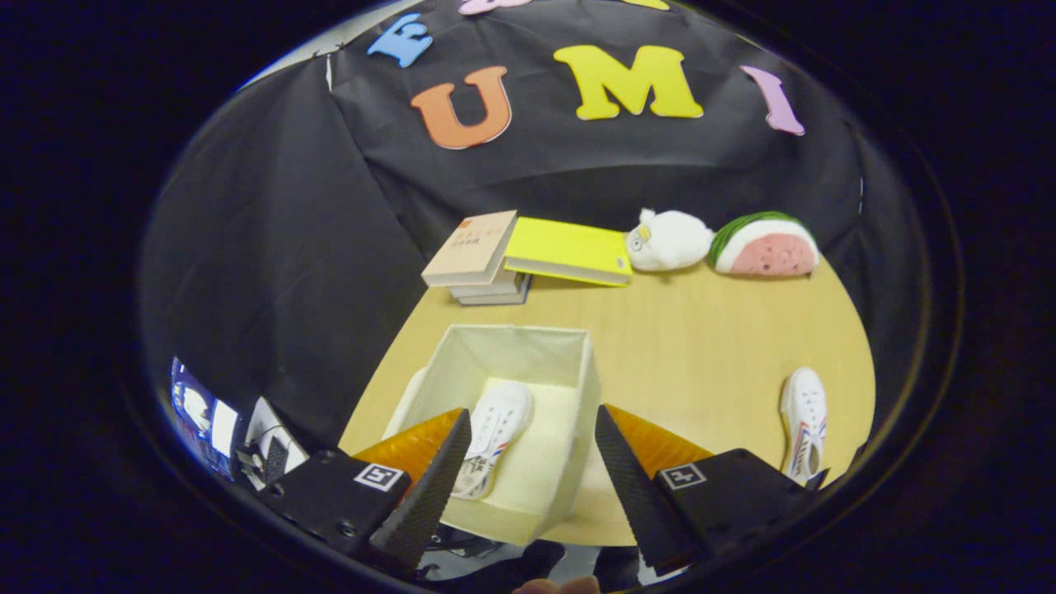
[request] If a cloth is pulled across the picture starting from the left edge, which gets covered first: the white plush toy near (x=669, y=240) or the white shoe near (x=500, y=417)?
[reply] the white shoe
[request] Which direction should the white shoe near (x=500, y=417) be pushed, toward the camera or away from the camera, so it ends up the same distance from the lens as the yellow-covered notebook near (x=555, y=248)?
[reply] away from the camera
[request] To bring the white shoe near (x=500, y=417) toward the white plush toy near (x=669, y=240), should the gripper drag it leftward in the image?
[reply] no
